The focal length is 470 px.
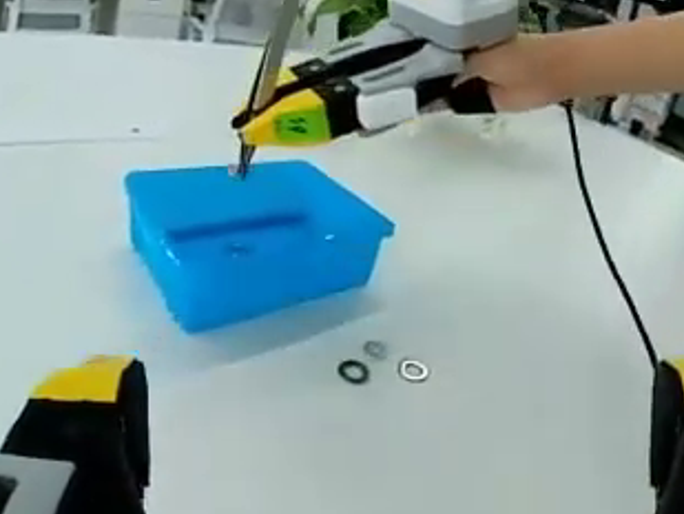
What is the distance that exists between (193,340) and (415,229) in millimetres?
262

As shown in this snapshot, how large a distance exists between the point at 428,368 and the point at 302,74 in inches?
7.84

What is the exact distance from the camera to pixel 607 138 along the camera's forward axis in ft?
4.15

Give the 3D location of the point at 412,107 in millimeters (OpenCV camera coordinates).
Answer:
(39, -83, 249)

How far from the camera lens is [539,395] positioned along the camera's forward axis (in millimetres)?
283

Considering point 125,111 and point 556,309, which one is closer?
point 556,309

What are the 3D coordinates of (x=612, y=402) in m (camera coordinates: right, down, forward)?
(0.185, 0.114, 0.283)

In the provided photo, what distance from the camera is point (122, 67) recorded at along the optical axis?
0.70 metres

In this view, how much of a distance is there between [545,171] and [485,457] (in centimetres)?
63.3

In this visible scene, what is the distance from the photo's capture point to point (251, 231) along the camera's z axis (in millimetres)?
377

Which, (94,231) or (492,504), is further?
(94,231)

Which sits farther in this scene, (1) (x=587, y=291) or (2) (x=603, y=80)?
(1) (x=587, y=291)

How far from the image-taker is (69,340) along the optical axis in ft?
0.77

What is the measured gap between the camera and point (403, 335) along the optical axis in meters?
0.32

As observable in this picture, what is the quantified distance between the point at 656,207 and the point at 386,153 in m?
0.54

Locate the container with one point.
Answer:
(302, 247)

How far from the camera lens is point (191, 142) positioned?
0.51m

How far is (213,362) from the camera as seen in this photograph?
257 mm

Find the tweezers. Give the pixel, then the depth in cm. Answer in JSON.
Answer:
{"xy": [266, 67], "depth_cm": 23.7}
